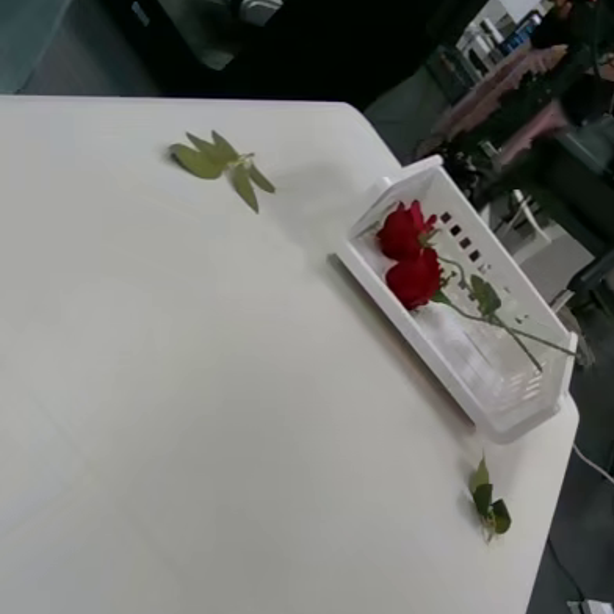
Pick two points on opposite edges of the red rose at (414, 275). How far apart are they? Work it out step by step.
True span ≈ 6.0 cm
Edge pixels: (407, 261), (427, 302)
Apparent span = √((427 − 407)² + (302 − 261)²) = 46 px
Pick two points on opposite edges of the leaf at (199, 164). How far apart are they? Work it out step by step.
True span ≈ 5.7 cm
Edge pixels: (171, 146), (216, 176)
Apparent span = √((216 − 171)² + (176 − 146)²) = 54 px
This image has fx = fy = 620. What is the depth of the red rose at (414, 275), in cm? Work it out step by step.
Distance = focal length × true span ÷ apparent span = 620 × 6.0 ÷ 46 = 80.9 cm
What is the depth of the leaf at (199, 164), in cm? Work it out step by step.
Distance = focal length × true span ÷ apparent span = 620 × 5.7 ÷ 54 = 65.4 cm
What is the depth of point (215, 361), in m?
0.553
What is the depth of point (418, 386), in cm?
78.5
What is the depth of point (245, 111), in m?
0.819
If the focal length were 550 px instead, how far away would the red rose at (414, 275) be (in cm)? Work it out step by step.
Distance = focal length × true span ÷ apparent span = 550 × 6.0 ÷ 46 = 71.7 cm
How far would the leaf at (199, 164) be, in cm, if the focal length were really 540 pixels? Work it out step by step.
Distance = focal length × true span ÷ apparent span = 540 × 5.7 ÷ 54 = 57.0 cm
